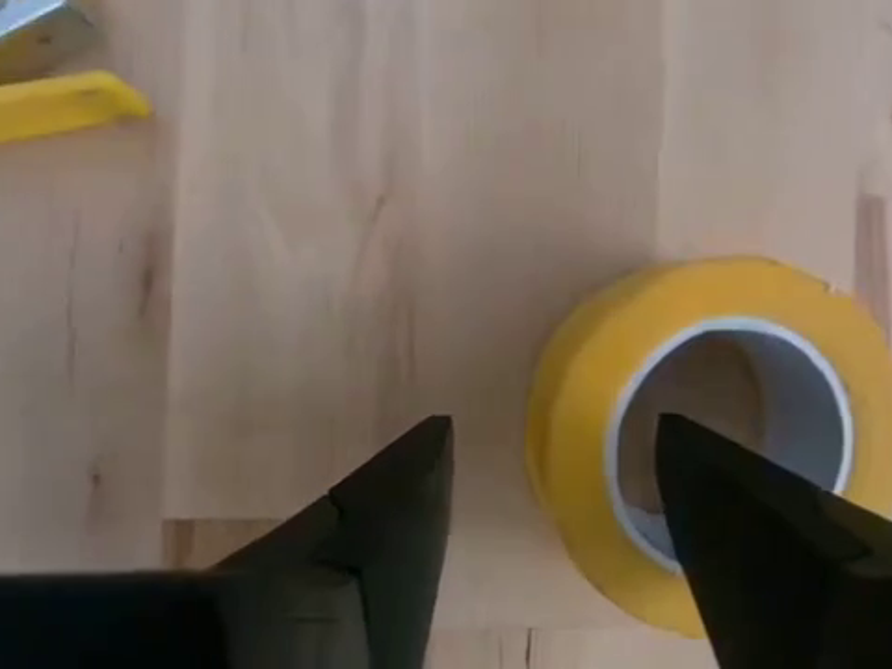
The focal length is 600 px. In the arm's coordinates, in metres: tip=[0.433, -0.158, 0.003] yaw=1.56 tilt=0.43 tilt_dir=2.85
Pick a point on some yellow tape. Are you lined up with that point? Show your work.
Yellow tape: pixel (595, 372)
Going straight down, the gripper lands at: (564, 438)
Error right in the picture ≈ 0.001 m
Error up in the picture ≈ 0.012 m
Picture right, in the arm's axes = (cos(yaw), sin(yaw)) = (cos(1.56), sin(1.56)) = (0.011, 1.000)
Picture up, in the arm's axes = (-sin(yaw), cos(yaw)) = (-1.000, 0.011)
Move = error right * picture right + error up * picture up = 0.001 * (0.011, 1.000) + 0.012 * (-1.000, 0.011) = (-0.012, 0.001) m
Target = tip + move = (0.433, -0.158) + (-0.012, 0.001) = (0.421, -0.157) m
Length of the move = sqrt((-0.012)^2 + 0.001^2) = 0.012 m
Lined up (within 0.02 m)? 0.012 < 0.02, so yes
